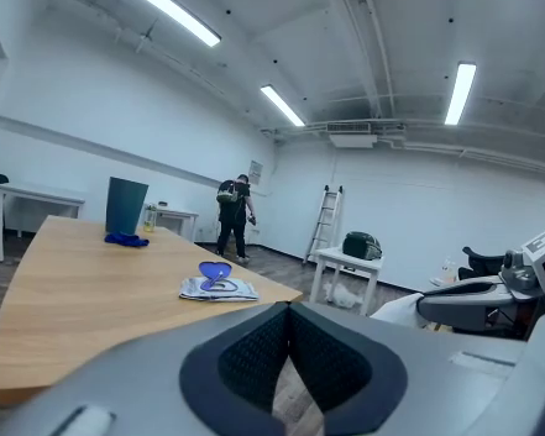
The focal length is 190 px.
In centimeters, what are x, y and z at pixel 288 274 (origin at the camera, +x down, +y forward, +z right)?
(99.6, 317.2, 27.2)

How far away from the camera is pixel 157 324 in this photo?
325mm

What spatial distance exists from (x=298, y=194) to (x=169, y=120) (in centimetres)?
316.7

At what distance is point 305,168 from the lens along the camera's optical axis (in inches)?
177.85

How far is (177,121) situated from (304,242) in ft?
11.715

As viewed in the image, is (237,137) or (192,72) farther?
(237,137)

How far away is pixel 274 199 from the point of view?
16.119ft

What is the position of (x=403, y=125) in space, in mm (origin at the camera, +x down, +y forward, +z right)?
(-1527, 2438, 2138)

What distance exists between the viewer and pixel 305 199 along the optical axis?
173.20 inches

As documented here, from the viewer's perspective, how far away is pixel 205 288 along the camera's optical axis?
1.610ft

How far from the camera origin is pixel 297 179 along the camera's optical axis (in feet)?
15.153

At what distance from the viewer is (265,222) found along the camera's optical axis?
498.1 cm

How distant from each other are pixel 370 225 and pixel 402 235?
664mm

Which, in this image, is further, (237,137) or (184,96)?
(237,137)

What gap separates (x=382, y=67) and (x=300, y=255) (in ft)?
13.012

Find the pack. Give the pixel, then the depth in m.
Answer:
(362,246), 1.604 m

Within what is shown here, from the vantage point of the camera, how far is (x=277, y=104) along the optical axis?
9.090ft

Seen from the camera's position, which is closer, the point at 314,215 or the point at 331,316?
the point at 331,316
